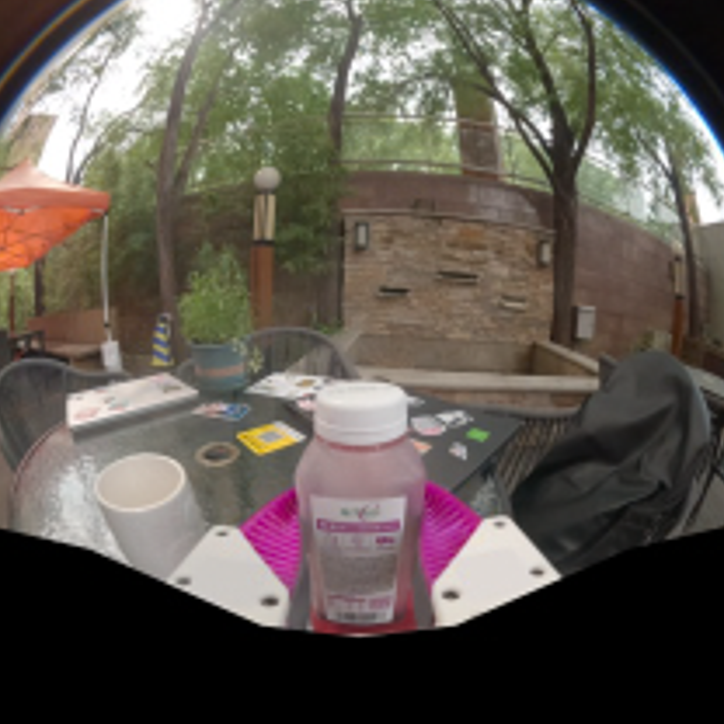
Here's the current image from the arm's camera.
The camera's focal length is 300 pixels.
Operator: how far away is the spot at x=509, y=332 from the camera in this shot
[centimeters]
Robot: Approximately 331.7 centimeters
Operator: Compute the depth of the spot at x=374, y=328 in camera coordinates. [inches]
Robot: Approximately 133.8 inches
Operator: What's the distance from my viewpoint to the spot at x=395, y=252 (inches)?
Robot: Approximately 125.8 inches
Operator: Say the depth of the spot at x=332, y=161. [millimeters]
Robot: Approximately 2523 millimeters
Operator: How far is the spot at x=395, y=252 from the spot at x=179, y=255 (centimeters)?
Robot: Approximately 241.3 centimeters
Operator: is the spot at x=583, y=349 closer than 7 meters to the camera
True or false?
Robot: True
